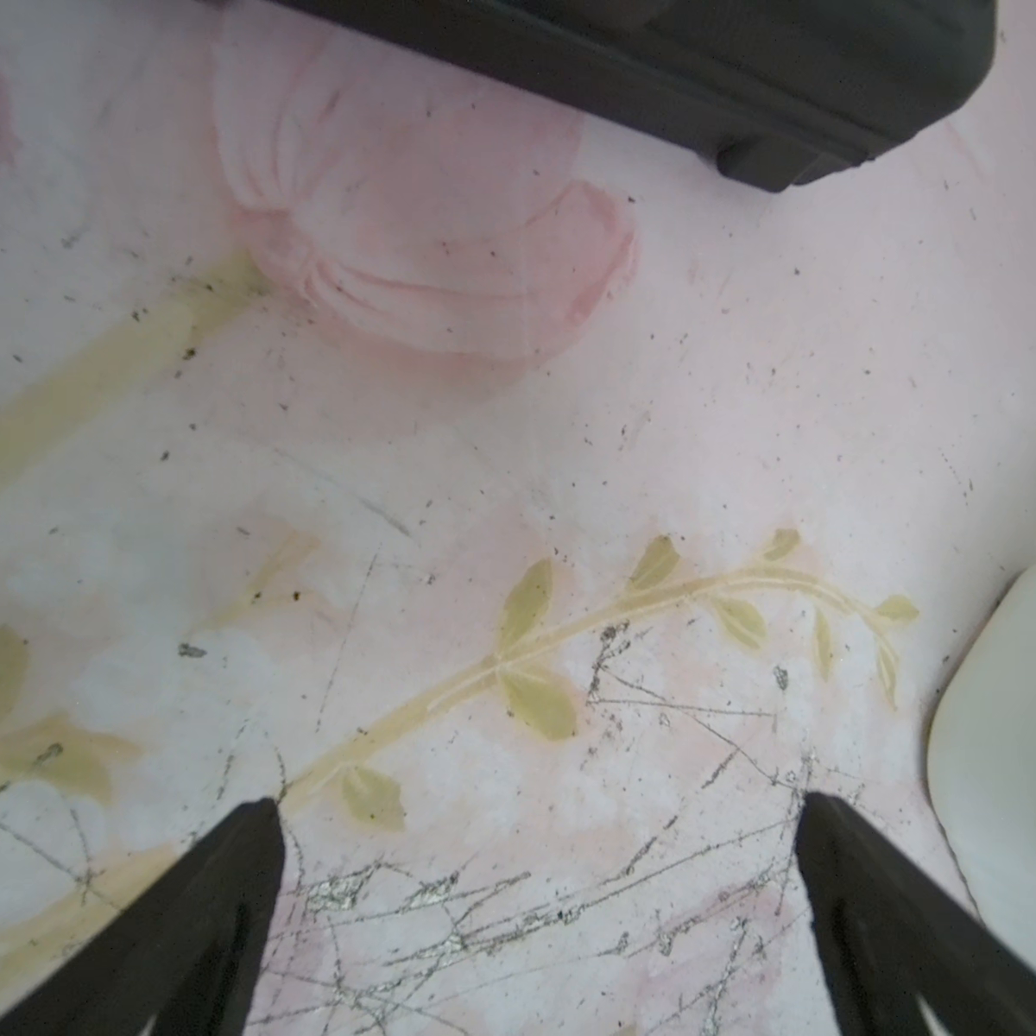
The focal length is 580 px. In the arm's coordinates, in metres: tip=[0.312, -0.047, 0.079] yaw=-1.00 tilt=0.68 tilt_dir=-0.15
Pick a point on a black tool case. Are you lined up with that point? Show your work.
Black tool case: at (788, 88)
Going straight down, the gripper lands at: (427, 721)
Offset right in the image: about 0.075 m
Offset up in the image: about 0.147 m
Image right, in the arm's axes = (cos(yaw), sin(yaw)) = (cos(-1.00), sin(-1.00)) = (0.540, -0.841)
Image up, in the arm's axes = (-sin(yaw), cos(yaw)) = (0.841, 0.540)
Move = offset right * image right + offset up * image up = 0.075 * (0.540, -0.841) + 0.147 * (0.841, 0.540) = (0.164, 0.016) m
Target = tip + move = (0.312, -0.047) + (0.164, 0.016) = (0.476, -0.031) m
Length of the move = sqrt(0.164^2 + 0.016^2) = 0.165 m
Lined up (within 0.02 m)? 0.165 >= 0.02, so no
